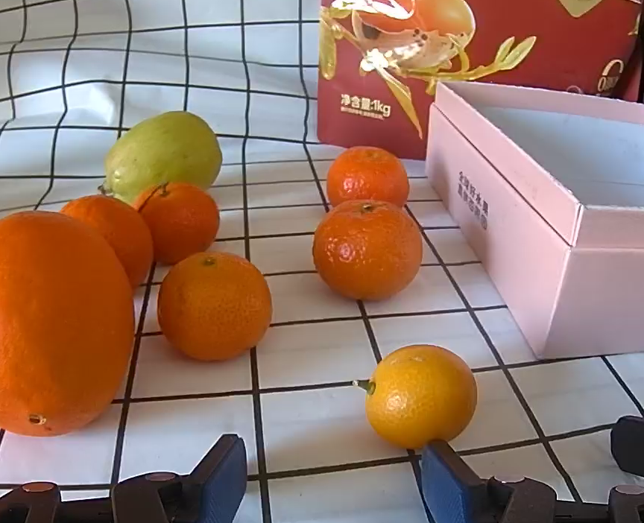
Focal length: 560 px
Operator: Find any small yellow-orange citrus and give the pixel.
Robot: (421, 397)
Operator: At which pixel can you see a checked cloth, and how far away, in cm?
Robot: (315, 351), 22cm
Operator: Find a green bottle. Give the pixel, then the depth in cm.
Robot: no green bottle in this image
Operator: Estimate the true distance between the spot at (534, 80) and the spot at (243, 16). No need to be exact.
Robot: 23cm
